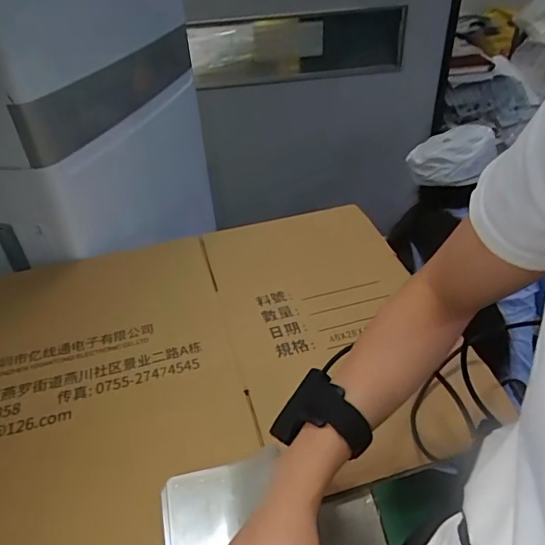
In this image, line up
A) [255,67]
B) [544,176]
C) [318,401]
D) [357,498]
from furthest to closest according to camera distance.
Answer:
[255,67]
[357,498]
[318,401]
[544,176]

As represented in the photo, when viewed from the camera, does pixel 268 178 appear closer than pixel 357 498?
No

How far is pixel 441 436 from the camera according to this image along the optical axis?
0.488m

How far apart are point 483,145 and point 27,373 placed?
918 mm

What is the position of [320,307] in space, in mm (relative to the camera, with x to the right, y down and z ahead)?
(63, 47, 616)

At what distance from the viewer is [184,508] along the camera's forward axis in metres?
0.419

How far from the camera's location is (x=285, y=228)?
74.0 cm

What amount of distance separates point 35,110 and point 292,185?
0.805m

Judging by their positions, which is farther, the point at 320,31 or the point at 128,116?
the point at 320,31

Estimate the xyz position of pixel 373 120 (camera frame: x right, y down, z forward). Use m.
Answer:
(0.268, -0.403, 1.245)

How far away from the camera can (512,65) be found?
1332 mm

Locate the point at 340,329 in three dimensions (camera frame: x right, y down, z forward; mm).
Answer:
(85, 71, 589)

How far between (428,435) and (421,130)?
1.044 metres

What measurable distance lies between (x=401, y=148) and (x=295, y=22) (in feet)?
1.598

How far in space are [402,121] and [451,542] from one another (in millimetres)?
1156

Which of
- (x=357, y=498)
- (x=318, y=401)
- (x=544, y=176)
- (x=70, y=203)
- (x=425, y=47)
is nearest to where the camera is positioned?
(x=544, y=176)

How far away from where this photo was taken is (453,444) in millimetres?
483

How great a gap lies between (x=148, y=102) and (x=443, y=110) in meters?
0.872

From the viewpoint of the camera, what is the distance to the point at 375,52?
1239 millimetres

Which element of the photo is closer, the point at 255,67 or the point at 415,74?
the point at 255,67

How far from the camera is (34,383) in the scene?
54.2cm

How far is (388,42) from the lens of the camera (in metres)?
1.251

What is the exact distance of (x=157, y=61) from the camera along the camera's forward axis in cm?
72.5
